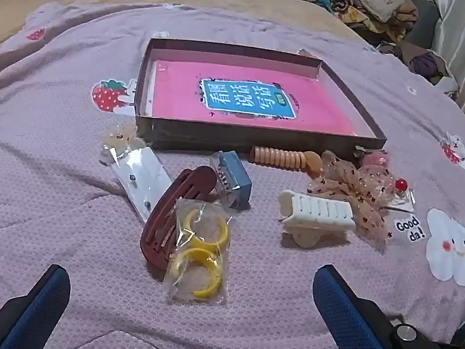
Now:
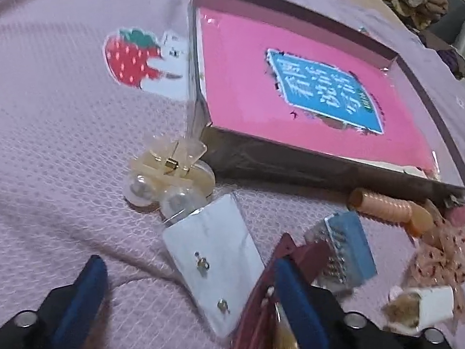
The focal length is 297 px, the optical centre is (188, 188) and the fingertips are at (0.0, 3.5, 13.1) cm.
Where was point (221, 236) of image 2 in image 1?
[145, 167]
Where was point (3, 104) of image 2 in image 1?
[31, 125]
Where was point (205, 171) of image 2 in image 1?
[140, 141]
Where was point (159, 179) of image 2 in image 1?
[114, 145]
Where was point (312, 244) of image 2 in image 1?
[199, 167]
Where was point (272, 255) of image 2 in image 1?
[177, 178]
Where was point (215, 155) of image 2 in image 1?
[145, 133]
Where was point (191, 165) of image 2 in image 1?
[131, 137]
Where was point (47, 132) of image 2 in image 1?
[58, 135]
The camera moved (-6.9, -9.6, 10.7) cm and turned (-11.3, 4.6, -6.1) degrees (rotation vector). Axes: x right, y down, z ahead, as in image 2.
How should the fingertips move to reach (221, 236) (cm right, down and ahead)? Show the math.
Match in image 1: (145, 167)
Lens distortion: small
With the camera's turn undone = (145, 167) rotated by (11.3, -4.6, 6.1) degrees = (124, 100)
Disparity in y = 100 − 236 = -136 px
Pixels from centre = 100 − 188 = -88 px
Depth = (focal length × move down − pixels from centre × move ahead) / disparity = (297 × (-9.6) − (-88) × 10.7) / (-136) = (-2851.2 − (-941.6)) / (-136) = -1909.6 / (-136) = 14.0 cm
Right of the camera = (x − centre x) × depth / focal length = (221 − 188) × 14.0 / 297 = 1.6 cm
Down from the camera = (y − centre y) × depth / focal length = (236 − 188) × 14.0 / 297 = 2.3 cm
From the fingertips = (right, down, depth) − fingertips = (1.6, 2.3, 14.0) − (0.0, 3.5, 13.1) = (1.6, -1.2, 0.9) cm
Would closing now pinch that exact spot? maybe
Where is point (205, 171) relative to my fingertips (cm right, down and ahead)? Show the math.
Match in image 1: (140, 141)
Lens distortion: small
With the camera's turn undone = (140, 141) rotated by (11.3, -4.6, 6.1) degrees = (121, 70)
Disparity in y = 70 − 171 = -101 px
Pixels from centre = 70 − 188 = -118 px
Depth = (focal length × move down − pixels from centre × move ahead) / disparity = (297 × (-9.6) − (-118) × 10.7) / (-101) = (-2851.2 − (-1262.6)) / (-101) = -1588.6 / (-101) = 15.7 cm
Right of the camera = (x − centre x) × depth / focal length = (205 − 188) × 15.7 / 297 = 0.9 cm
Down from the camera = (y − centre y) × depth / focal length = (171 − 188) × 15.7 / 297 = -0.9 cm
From the fingertips = (right, down, depth) − fingertips = (0.9, -0.9, 15.7) − (0.0, 3.5, 13.1) = (0.9, -4.4, 2.6) cm
Would closing now pinch that exact spot? no
